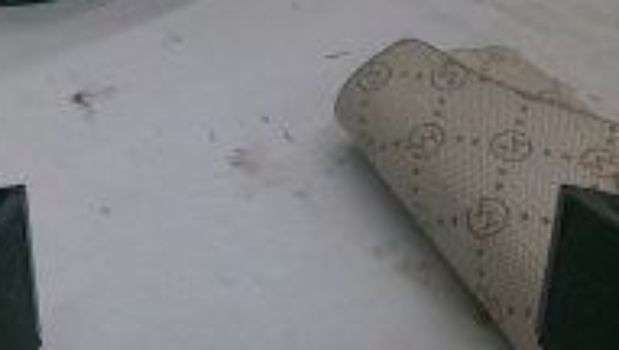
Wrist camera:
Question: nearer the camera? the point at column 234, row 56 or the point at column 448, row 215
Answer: point at column 448, row 215

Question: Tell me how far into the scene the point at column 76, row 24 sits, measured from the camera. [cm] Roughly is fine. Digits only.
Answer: 22

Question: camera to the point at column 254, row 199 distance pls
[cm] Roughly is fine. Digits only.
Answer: 18

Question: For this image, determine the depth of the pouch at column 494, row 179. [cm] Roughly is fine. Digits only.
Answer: 15

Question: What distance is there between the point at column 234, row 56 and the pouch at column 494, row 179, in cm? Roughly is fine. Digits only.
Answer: 10

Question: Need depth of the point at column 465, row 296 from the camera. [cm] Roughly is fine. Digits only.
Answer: 16

